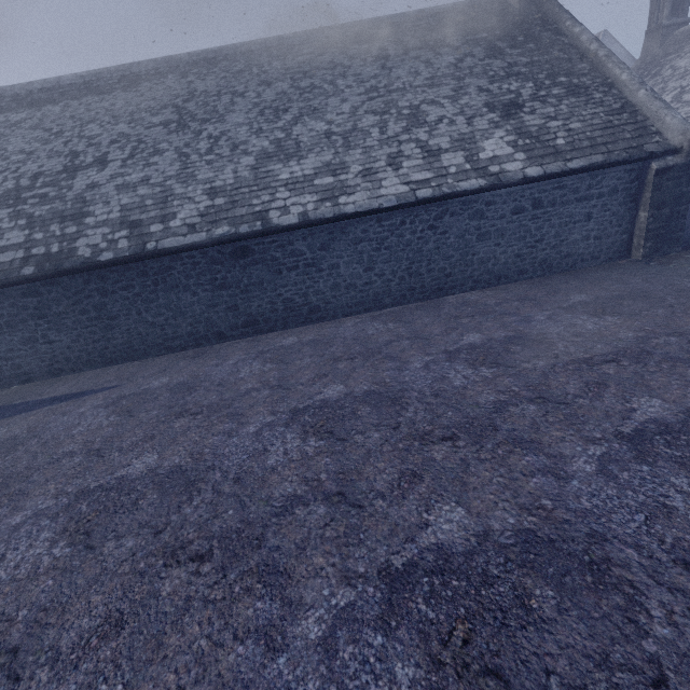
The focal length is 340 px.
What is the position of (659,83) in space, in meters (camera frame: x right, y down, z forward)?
(18.96, -15.77, 20.81)

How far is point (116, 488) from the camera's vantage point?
5.04 m

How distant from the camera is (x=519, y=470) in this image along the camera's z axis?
13.3 ft

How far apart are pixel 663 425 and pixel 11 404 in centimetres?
1325

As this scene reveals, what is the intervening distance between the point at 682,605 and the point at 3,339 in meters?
14.0

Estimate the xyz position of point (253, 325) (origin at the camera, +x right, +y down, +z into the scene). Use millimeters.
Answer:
(-2682, -587, 10156)

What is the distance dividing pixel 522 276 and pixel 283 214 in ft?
24.0

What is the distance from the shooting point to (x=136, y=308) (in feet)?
31.6

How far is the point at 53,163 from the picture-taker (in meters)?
10.7

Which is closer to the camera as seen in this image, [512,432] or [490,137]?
[512,432]

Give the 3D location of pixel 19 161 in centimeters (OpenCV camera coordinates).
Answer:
(-1030, -582, 1093)

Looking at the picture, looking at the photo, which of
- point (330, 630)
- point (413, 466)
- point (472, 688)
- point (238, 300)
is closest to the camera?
point (472, 688)

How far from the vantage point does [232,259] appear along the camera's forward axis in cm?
941

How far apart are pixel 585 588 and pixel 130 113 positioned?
631 inches

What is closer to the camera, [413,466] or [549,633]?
[549,633]

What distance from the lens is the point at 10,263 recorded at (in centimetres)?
906

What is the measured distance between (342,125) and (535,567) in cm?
1157

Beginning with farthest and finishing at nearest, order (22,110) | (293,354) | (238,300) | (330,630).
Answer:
(22,110), (238,300), (293,354), (330,630)

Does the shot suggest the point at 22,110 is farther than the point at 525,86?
Yes

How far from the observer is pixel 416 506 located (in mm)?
3852

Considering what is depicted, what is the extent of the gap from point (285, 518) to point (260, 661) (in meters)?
1.36

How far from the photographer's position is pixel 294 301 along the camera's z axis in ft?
32.9

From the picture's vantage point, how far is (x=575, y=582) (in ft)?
9.48
